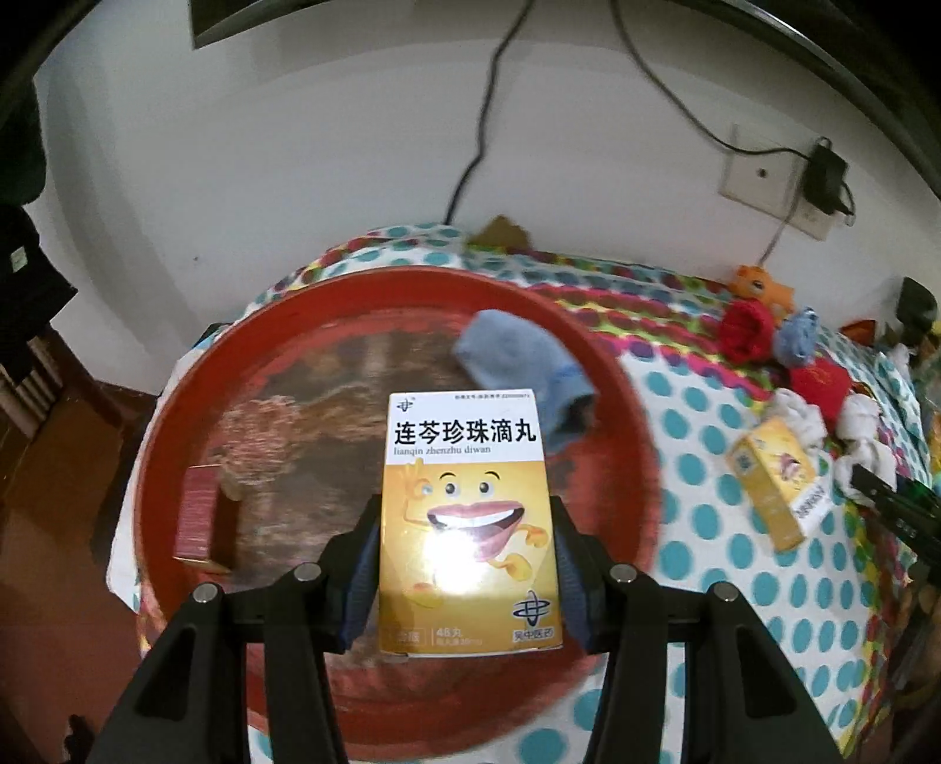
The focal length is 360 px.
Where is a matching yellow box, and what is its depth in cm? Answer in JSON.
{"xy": [469, 582], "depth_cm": 9.2}
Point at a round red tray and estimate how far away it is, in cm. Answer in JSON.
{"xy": [419, 706], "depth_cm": 12.8}
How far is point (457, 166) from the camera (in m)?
0.313
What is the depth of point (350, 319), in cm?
29.8
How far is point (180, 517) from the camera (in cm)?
15.6
